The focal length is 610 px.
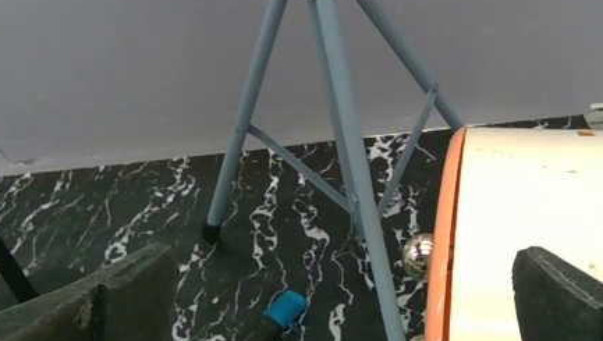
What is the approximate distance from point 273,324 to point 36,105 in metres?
0.482

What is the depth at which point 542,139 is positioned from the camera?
0.261 meters

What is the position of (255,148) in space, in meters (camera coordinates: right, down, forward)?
(-0.056, -0.028, 0.785)

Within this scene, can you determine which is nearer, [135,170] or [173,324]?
[173,324]

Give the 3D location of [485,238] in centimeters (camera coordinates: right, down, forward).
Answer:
(6.7, 2.5, 21.4)

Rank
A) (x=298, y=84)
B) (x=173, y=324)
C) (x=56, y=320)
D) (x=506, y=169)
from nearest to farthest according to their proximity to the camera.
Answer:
(x=56, y=320), (x=506, y=169), (x=173, y=324), (x=298, y=84)

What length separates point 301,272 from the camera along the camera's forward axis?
585mm

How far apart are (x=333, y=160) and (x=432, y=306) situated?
526 mm

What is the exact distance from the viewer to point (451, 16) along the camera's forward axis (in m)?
0.684

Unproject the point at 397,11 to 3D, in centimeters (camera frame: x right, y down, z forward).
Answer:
(11.2, -18.2, 69.0)

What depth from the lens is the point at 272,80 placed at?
0.751 metres

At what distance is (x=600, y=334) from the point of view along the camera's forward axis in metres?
0.089

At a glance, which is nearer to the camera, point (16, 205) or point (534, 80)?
point (534, 80)

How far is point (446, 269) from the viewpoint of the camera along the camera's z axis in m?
0.211

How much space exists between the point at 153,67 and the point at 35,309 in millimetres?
692

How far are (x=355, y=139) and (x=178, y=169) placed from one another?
0.409 m

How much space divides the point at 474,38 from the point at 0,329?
67.4cm

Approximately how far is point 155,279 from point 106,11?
66.1 cm

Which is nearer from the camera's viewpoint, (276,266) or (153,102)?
(276,266)

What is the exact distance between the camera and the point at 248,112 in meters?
0.529

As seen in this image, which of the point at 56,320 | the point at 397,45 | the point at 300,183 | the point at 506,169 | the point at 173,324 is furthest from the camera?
the point at 300,183

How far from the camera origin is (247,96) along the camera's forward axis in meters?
0.518

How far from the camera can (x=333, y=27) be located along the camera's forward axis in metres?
0.415
